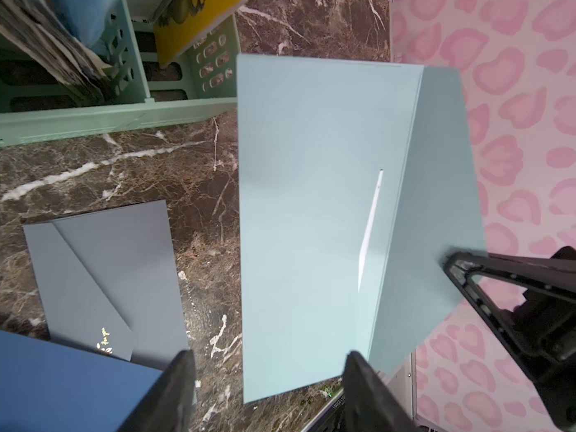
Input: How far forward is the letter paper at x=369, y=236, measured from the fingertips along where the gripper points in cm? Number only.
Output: 9.5
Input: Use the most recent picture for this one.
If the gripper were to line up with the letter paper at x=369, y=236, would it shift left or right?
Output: right
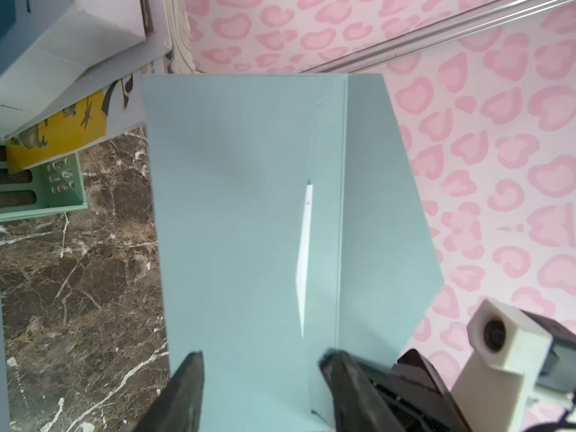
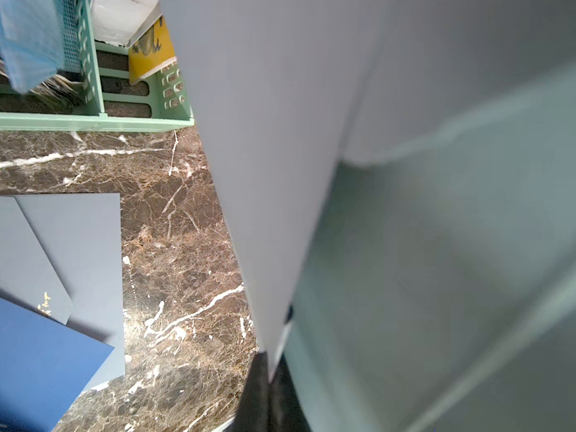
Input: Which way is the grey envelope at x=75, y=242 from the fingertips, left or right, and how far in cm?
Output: 21.3 to the left
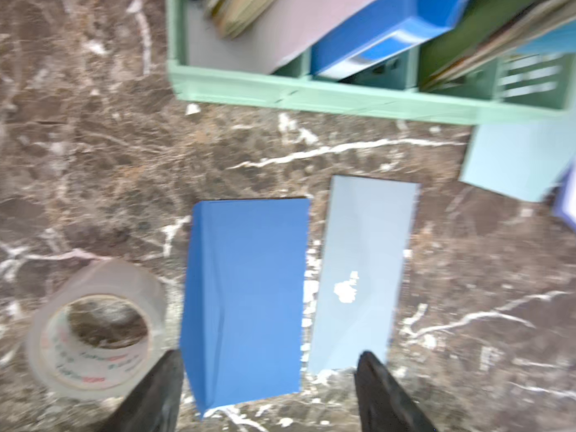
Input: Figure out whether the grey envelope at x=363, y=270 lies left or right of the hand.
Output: right
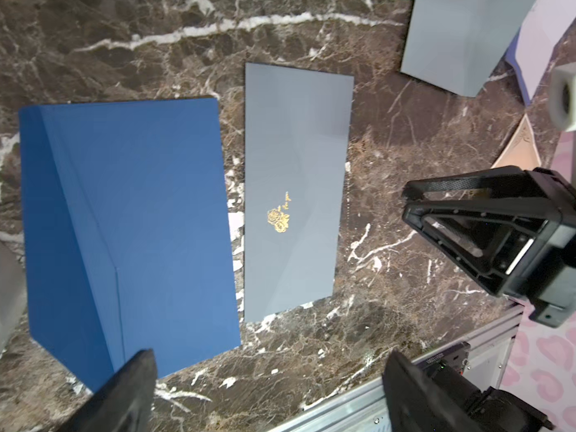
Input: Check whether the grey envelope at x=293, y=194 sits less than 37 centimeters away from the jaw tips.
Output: Yes.
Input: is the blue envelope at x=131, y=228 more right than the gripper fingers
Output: No.
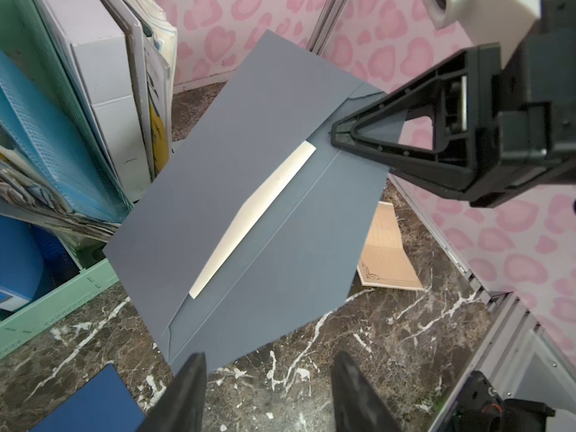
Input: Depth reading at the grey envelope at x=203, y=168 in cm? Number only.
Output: 20.5
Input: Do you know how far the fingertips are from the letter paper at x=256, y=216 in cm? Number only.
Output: 10.0
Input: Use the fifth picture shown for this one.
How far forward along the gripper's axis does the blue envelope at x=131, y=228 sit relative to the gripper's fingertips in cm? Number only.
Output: 11.6
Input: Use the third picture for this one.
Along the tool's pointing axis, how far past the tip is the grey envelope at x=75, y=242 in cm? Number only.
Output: 19.5
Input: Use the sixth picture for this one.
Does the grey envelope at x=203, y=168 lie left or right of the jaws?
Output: left
